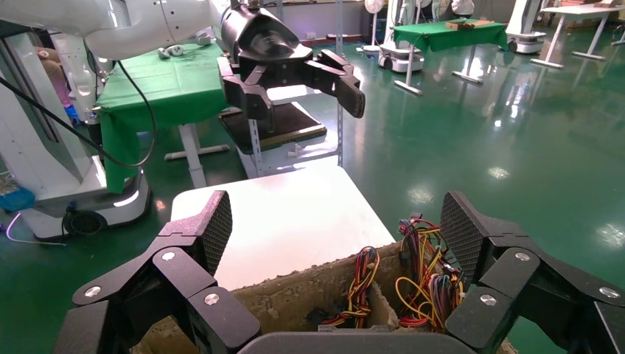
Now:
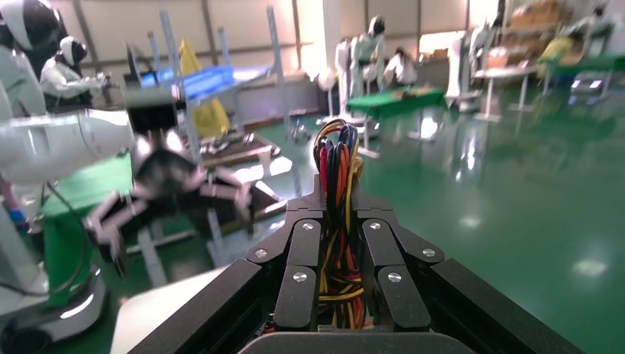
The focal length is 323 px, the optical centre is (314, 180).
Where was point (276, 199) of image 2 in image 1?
[316, 121]
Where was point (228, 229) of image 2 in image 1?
[268, 144]
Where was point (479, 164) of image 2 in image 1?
[523, 114]
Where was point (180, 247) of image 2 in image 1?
[215, 159]
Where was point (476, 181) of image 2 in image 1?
[515, 131]
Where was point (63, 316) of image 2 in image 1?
[115, 204]
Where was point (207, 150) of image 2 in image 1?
hidden
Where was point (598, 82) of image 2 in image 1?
out of view
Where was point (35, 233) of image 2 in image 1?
[91, 124]
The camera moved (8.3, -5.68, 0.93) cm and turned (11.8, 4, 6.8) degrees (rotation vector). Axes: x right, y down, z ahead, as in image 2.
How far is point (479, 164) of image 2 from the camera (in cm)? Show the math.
Same point in image 1: (523, 114)
Lens distortion: small
Without the rotation = (523, 114) rotated by (-11.8, -4, -6.8) degrees = (483, 161)
Shift in x = 483 - 479 = 4 px, too small to triangulate
Estimated depth ~ 344.4 cm
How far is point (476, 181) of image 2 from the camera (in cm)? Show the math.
Same point in image 1: (515, 131)
Lens distortion: small
Without the rotation = (515, 131) rotated by (-11.8, -4, -6.8) degrees = (479, 178)
Shift in x = 479 - 476 = 3 px, too small to triangulate
Estimated depth ~ 308.9 cm
